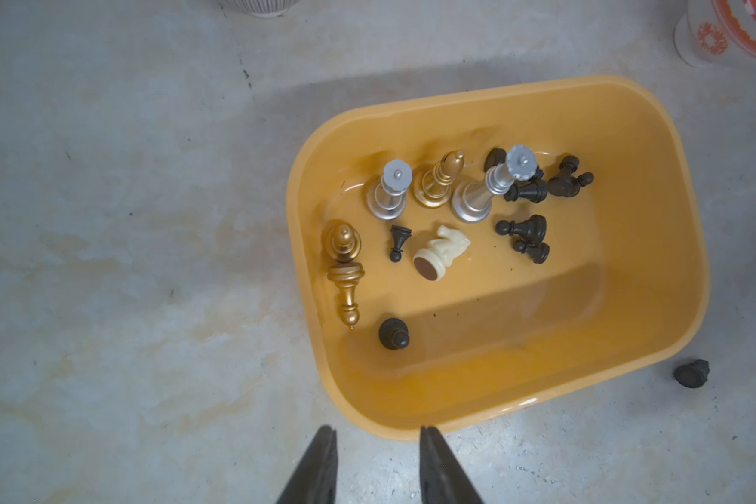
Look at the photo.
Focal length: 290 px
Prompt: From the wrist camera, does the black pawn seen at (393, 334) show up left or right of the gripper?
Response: right

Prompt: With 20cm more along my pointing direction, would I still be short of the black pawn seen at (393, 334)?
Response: no

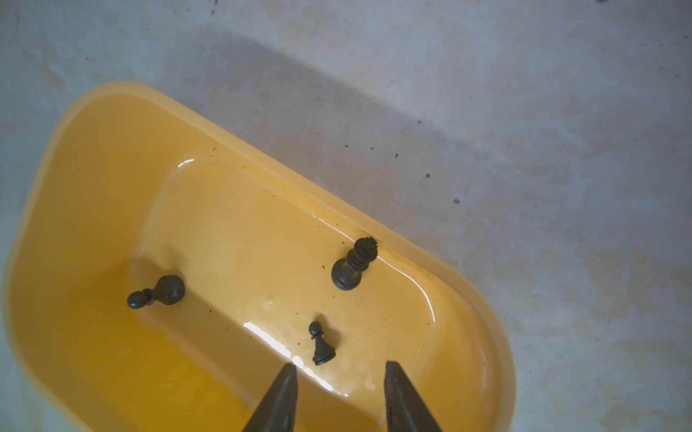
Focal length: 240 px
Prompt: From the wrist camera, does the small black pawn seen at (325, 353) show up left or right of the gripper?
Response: left

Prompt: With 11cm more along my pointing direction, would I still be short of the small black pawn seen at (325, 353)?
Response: no

